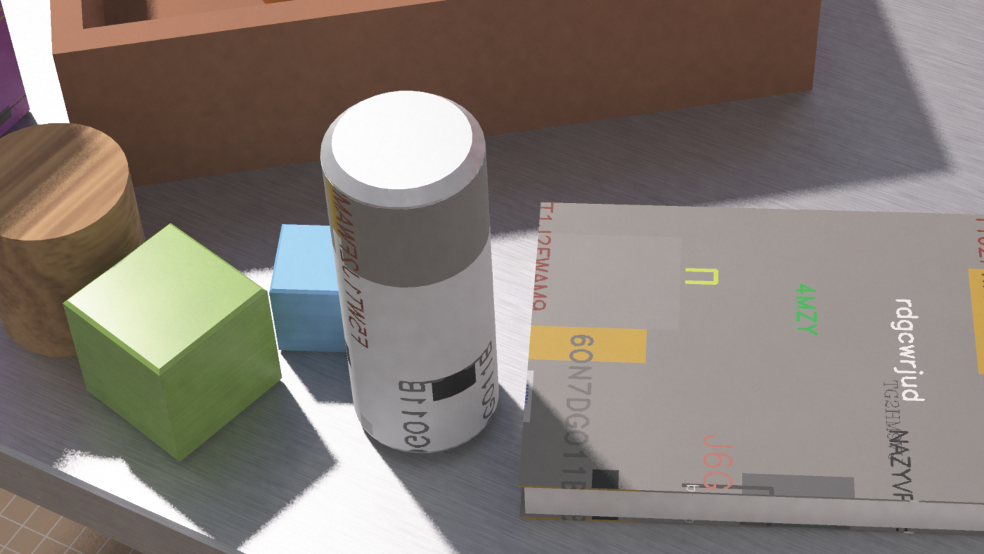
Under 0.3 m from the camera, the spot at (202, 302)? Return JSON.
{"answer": false}
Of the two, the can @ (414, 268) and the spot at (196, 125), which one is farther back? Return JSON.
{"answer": "spot at (196, 125)"}
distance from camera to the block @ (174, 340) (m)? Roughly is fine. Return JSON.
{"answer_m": 0.74}
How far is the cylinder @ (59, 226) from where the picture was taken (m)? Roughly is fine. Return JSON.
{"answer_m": 0.76}
